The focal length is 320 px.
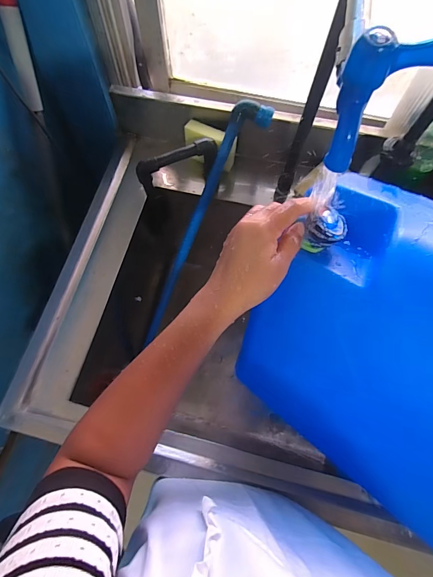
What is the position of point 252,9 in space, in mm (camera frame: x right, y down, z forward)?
(65, -506, 573)

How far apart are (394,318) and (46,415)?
0.54 metres

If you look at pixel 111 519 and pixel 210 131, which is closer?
pixel 111 519

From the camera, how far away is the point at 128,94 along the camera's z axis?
594 millimetres

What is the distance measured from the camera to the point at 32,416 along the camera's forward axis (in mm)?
516

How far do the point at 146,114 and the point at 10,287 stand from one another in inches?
19.38

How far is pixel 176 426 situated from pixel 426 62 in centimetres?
81.2

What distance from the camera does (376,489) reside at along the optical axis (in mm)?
400

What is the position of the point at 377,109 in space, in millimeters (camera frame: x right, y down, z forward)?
(328, -364, 653)

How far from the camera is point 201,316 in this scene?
0.992 ft

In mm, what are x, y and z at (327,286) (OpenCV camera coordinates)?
(110, -2, 323)

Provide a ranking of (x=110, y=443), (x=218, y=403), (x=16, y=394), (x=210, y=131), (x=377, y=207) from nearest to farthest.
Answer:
(x=110, y=443), (x=377, y=207), (x=16, y=394), (x=210, y=131), (x=218, y=403)

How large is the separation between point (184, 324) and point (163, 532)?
17.1 centimetres

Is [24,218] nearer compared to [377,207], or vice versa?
[377,207]

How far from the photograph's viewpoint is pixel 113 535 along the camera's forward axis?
25.1 centimetres

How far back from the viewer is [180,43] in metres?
0.63

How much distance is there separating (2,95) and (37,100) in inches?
2.20

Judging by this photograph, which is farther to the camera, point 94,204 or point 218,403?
point 218,403

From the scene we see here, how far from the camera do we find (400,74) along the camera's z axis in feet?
1.96

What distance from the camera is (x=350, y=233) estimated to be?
342mm

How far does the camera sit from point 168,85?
709 mm

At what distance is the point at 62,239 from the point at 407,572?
1612mm

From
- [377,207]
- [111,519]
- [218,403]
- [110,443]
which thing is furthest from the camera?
[218,403]
